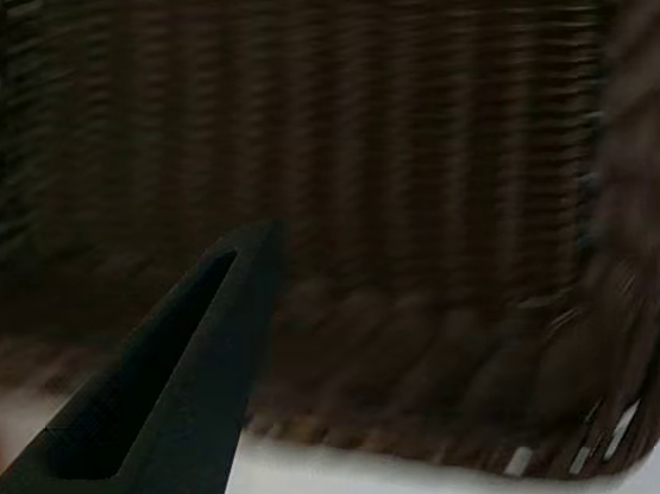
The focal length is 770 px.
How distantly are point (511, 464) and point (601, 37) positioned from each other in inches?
6.25

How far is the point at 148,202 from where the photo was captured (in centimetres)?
33.6

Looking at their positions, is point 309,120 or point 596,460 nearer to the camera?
point 596,460

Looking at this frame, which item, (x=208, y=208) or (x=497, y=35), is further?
(x=208, y=208)

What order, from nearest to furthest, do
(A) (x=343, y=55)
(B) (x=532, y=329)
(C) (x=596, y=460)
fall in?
(C) (x=596, y=460) → (B) (x=532, y=329) → (A) (x=343, y=55)

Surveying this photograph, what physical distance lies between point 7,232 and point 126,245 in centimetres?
5.0

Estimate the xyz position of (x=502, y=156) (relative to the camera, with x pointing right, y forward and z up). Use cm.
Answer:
(6.4, 28.0, 3.4)

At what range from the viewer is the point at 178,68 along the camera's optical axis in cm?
32.9

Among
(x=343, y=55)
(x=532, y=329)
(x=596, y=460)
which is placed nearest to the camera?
(x=596, y=460)

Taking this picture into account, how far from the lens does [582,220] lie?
0.27 meters

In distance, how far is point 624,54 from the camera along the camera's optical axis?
0.825ft

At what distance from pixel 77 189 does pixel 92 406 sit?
0.27 metres

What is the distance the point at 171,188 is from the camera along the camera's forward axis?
0.33 m

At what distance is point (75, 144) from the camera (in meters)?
0.35

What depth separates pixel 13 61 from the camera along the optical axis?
353mm

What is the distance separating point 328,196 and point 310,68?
0.05 metres

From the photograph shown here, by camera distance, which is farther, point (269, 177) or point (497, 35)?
point (269, 177)

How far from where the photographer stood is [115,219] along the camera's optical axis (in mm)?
341

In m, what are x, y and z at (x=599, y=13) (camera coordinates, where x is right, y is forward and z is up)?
(0.097, 0.266, 0.085)

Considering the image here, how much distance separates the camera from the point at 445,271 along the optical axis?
0.946ft

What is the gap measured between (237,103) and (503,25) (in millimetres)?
110

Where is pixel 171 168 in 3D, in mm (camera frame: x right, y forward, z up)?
(-61, 332, 32)

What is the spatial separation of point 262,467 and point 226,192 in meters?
0.12
